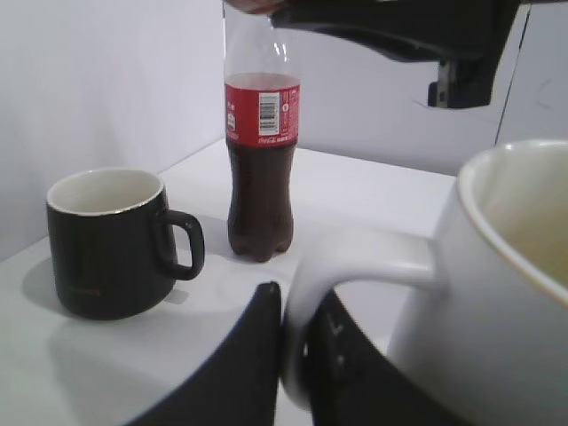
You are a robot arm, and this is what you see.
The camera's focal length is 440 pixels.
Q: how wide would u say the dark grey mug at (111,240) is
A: 4.2in.
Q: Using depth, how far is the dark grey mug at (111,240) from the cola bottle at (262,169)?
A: 5.1in.
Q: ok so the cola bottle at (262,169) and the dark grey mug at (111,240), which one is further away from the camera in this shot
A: The cola bottle.
